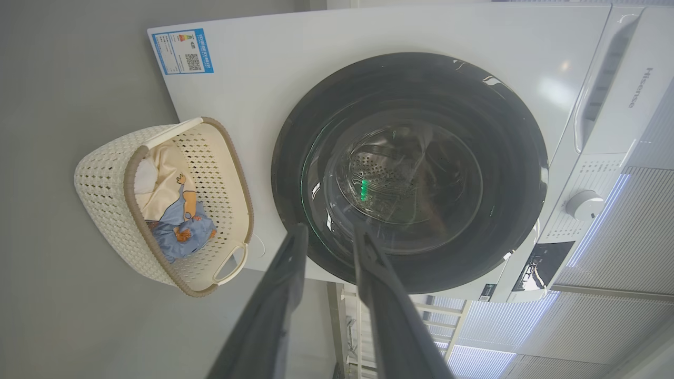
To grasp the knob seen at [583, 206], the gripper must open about 0.049 m.
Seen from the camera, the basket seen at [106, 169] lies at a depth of 0.340 m.
